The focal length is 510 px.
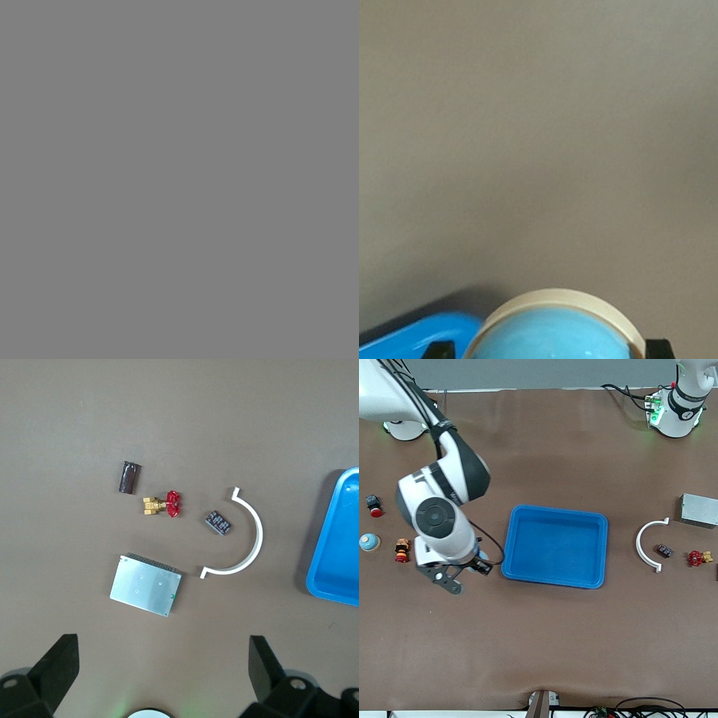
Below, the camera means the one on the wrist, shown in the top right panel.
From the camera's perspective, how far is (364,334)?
0.367m

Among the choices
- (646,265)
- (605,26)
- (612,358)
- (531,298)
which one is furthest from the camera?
(646,265)

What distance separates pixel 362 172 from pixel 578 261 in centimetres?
15.9

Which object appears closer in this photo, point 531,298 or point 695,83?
point 531,298

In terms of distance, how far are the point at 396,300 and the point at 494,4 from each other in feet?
0.699

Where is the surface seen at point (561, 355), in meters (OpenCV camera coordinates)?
(0.006, 0.048, 0.138)

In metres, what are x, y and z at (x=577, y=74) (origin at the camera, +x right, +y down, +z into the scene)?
(0.026, -0.071, 0.339)

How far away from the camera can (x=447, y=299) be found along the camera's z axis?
36.3cm

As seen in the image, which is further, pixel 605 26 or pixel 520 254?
pixel 520 254

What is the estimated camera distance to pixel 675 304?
361mm

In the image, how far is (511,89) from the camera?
341mm

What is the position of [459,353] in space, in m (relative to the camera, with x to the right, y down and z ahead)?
(-0.053, 0.117, 0.347)

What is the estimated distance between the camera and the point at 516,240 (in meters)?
0.356

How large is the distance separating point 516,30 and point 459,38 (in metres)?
0.038

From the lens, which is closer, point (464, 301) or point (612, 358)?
point (612, 358)

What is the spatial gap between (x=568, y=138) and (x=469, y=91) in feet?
0.238

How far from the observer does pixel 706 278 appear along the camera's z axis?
1.172ft

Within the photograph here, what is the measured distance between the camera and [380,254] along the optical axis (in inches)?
14.12

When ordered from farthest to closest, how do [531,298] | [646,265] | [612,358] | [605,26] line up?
[646,265], [605,26], [531,298], [612,358]

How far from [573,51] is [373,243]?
0.617 ft

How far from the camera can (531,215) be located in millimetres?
353

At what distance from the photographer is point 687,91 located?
1.110 feet

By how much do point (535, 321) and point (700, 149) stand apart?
0.235 meters
